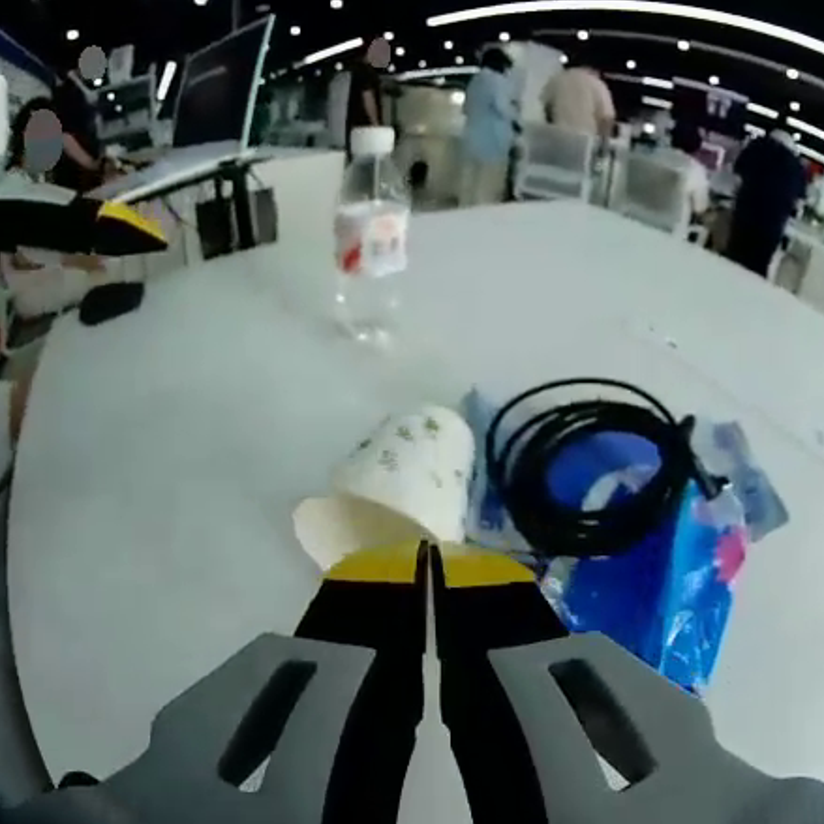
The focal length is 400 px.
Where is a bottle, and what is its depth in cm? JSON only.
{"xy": [372, 205], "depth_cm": 27.2}
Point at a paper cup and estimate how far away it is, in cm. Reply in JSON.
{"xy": [402, 483], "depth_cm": 14.1}
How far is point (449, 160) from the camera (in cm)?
427.8
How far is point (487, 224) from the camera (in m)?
0.67
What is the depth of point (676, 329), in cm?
38.9
